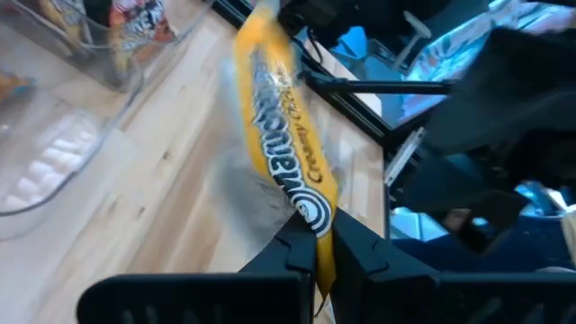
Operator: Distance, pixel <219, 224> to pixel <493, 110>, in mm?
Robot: 314mm
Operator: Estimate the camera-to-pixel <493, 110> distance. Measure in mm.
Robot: 135mm
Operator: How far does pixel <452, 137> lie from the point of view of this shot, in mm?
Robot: 127mm
